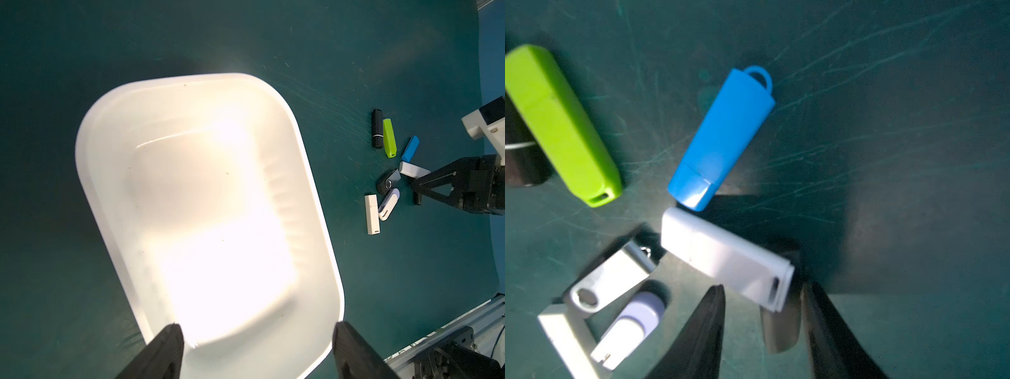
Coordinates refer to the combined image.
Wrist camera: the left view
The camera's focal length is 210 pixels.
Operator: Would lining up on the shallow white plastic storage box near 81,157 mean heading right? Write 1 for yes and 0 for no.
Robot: 0
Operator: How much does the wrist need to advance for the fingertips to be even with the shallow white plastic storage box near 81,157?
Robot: That'd be 2.1 inches.
